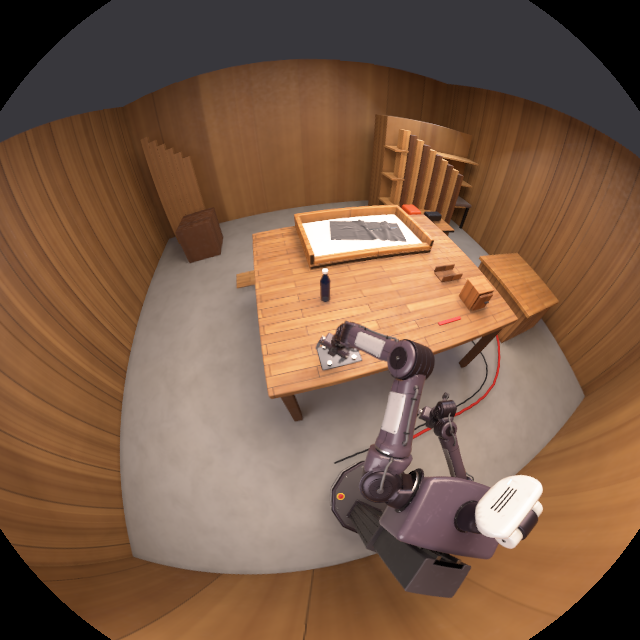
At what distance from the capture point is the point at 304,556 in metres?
0.987

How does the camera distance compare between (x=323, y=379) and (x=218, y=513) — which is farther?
(x=218, y=513)

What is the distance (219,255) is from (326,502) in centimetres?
311.2

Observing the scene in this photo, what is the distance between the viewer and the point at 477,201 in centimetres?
280.7

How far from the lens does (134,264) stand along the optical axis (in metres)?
2.285

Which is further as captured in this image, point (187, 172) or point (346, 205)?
point (346, 205)

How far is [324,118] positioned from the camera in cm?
253.6

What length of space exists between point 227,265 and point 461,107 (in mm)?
4578

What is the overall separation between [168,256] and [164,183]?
120.5 cm

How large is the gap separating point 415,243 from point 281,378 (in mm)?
1339

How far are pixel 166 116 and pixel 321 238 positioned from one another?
124.63 inches

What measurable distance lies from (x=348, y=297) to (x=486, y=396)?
5.346 ft

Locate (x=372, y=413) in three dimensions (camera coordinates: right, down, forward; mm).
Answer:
(408, 727, 1659)

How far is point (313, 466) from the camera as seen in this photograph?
142.5 centimetres

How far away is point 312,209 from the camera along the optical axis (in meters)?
3.651

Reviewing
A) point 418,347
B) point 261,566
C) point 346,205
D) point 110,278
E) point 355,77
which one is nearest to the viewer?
point 418,347

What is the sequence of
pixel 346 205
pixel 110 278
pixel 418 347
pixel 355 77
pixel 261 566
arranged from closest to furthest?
pixel 418 347, pixel 261 566, pixel 110 278, pixel 355 77, pixel 346 205

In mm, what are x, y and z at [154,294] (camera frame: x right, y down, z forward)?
(-2228, -343, 2532)

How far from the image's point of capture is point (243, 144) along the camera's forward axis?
8.518 feet

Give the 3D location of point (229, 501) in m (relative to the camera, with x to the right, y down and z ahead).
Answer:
(-0.665, 1.335, 1.230)

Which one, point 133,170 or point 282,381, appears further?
point 133,170

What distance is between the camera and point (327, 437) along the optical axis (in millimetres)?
1559

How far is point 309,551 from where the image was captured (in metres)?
1.014
